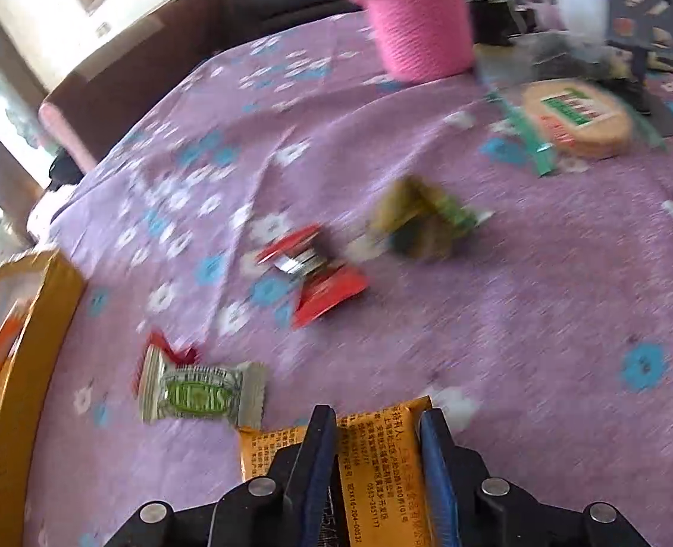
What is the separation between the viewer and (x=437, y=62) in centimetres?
24.7

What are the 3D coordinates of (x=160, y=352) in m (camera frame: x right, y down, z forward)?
(-0.098, 0.040, 0.183)

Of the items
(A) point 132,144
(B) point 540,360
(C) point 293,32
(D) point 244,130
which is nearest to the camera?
(B) point 540,360

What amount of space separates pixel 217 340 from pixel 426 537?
5.52 inches

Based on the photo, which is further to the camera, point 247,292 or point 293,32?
point 293,32

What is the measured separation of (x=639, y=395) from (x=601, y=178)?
0.121 meters

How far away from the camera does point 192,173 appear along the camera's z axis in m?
0.291

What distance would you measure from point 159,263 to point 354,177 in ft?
0.491

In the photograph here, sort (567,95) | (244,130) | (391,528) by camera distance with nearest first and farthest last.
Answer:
(391,528), (567,95), (244,130)

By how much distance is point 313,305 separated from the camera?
0.164m

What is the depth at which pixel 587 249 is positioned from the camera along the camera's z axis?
14.1 centimetres

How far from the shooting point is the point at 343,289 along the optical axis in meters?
0.164

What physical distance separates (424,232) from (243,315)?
10.2 centimetres

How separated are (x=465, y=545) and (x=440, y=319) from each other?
0.102 m

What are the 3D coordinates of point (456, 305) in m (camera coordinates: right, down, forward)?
(0.052, 0.013, 0.151)

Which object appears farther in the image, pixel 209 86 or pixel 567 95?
pixel 209 86

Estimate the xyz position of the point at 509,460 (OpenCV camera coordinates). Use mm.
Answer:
(62, 66, 109)

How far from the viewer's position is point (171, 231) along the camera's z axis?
261 millimetres

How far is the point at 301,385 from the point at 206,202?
169mm

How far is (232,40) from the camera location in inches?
51.86

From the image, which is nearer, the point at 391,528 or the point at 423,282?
the point at 391,528

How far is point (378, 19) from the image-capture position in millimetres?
236

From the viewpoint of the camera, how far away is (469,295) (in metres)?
0.152
